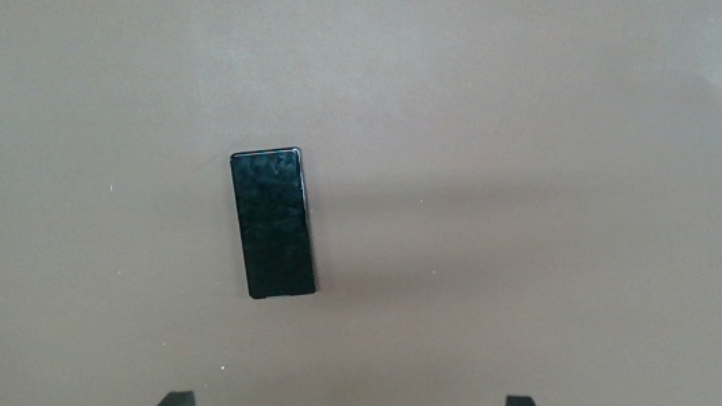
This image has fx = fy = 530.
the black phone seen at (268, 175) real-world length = 15.7 cm
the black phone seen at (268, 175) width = 7.2 cm
